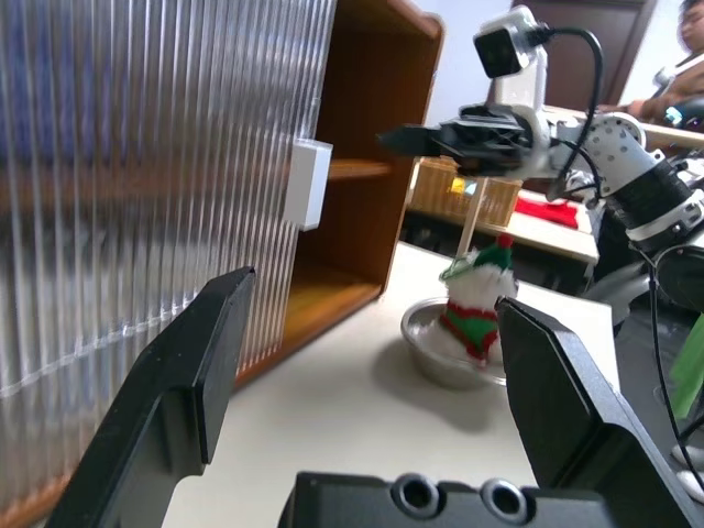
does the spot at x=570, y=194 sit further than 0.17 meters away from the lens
yes
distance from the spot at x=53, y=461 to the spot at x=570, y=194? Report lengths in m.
0.439 meters
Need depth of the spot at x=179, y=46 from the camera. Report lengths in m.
0.196 meters
